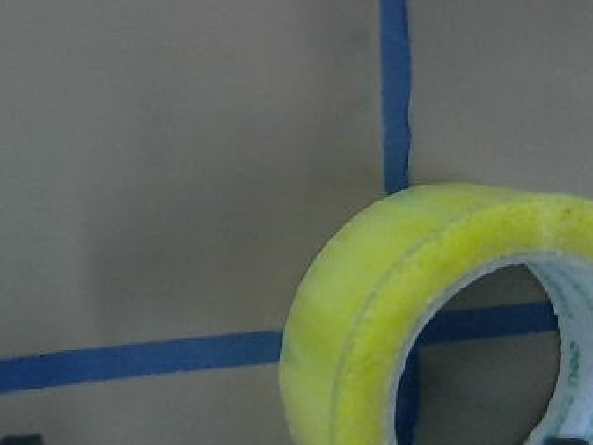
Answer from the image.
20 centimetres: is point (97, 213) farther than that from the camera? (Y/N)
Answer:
Y
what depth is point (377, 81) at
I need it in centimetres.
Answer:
25.9 centimetres
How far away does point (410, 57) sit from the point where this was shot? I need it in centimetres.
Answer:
26.1 centimetres
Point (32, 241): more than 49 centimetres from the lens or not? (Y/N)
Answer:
N
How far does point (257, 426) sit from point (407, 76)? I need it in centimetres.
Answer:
12.0 centimetres
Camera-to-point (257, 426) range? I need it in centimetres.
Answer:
26.0 centimetres
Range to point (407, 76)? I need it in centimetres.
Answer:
26.2 centimetres
